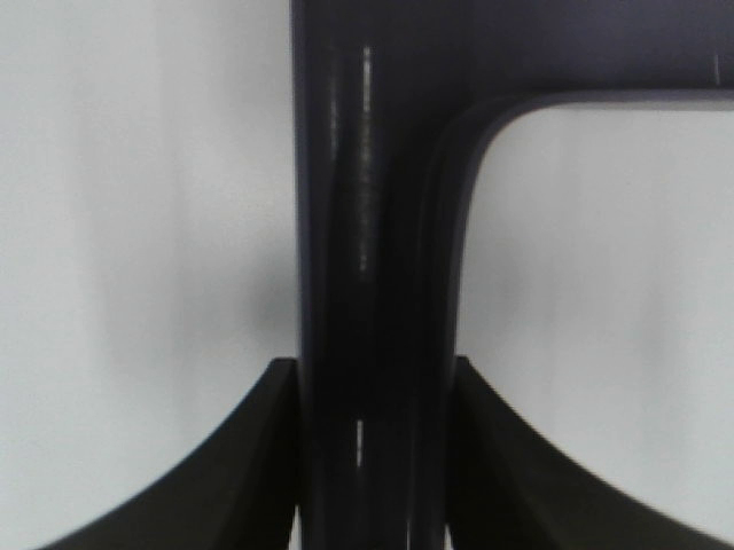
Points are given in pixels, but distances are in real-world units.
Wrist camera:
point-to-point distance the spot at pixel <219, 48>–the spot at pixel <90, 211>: 0.058 m
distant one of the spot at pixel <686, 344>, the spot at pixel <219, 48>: the spot at pixel <686, 344>
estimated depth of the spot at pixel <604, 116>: 0.166 m
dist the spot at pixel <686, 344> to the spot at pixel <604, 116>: 0.078 m
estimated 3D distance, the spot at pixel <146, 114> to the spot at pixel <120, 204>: 0.026 m
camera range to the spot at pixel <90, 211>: 0.160 m
